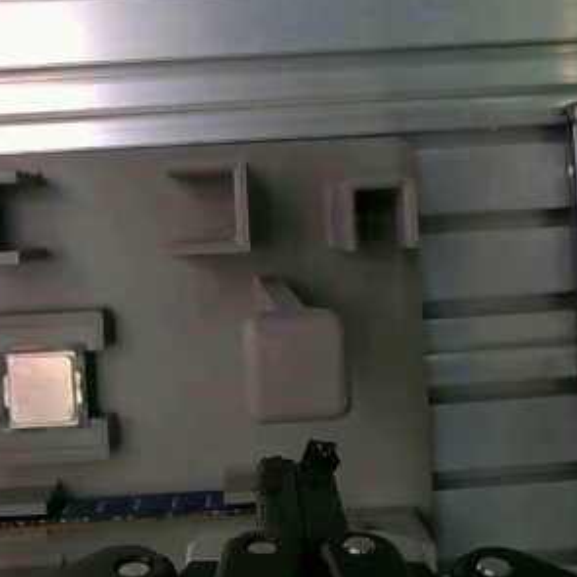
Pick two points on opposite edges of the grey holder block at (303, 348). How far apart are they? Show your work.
Actual size ≈ 2.8 cm
Edges: (243, 351), (345, 347)
Size in the image = √((345 − 243)² + (351 − 347)²) = 102 px
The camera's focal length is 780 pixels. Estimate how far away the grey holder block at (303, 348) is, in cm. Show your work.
Distance = focal length × actual size / size in the image = 780 × 2.8 / 102 = 21.4 cm
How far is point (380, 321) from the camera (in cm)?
35.8
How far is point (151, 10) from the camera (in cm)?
36.7
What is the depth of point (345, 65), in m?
0.367
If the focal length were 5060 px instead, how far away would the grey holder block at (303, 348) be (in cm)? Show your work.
Distance = focal length × actual size / size in the image = 5060 × 2.8 / 102 = 138.9 cm
